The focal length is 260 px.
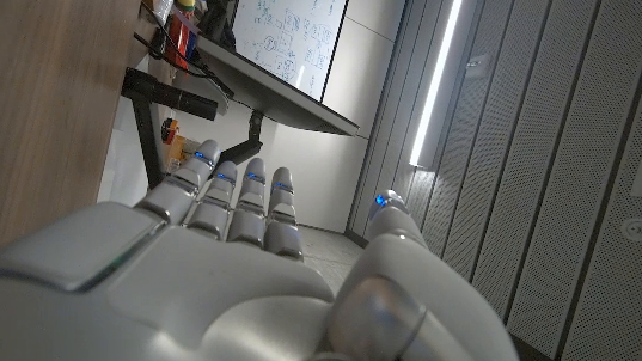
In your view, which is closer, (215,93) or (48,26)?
(48,26)

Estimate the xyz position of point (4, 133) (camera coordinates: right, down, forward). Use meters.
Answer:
(-0.237, -0.033, 0.178)

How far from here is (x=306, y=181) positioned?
2408mm

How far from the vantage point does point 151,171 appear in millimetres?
555

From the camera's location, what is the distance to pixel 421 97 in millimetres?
2136

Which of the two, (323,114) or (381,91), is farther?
(381,91)

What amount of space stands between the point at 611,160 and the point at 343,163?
166.2cm

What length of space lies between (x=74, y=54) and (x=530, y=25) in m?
2.003

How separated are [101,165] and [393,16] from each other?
9.054 ft

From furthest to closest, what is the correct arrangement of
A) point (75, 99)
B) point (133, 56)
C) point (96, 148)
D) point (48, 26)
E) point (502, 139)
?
point (502, 139) → point (133, 56) → point (96, 148) → point (75, 99) → point (48, 26)

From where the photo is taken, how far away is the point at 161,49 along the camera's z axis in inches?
26.19

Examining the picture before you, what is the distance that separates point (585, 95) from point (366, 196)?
1.457 meters

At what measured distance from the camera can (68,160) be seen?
0.275 meters

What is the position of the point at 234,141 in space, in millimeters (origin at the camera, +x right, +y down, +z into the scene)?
(-713, -295, 2118)

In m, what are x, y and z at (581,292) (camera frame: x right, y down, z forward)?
(0.992, 0.396, 1.112)

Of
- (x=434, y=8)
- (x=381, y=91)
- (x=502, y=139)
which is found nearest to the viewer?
(x=502, y=139)

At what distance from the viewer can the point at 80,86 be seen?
26.4cm

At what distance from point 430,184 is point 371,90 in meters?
1.101

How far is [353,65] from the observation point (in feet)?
7.989

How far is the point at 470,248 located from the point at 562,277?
1.259 feet

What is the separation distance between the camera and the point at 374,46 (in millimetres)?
2493

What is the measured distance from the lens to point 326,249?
6.374ft

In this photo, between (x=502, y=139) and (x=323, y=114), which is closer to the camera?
(x=323, y=114)
